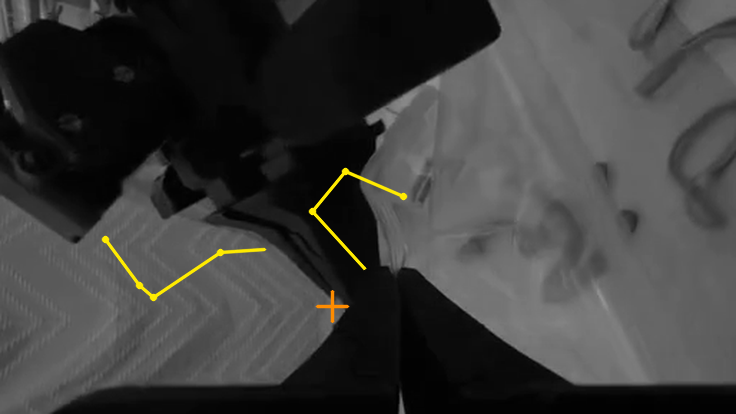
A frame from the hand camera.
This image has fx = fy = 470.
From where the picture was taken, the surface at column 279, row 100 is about 115 mm away.
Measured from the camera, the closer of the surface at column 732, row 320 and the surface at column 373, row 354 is the surface at column 373, row 354.
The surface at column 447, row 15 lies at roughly 107 mm from the camera.
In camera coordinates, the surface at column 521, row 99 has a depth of 383 mm.
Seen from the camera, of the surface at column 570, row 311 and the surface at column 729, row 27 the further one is the surface at column 570, row 311.
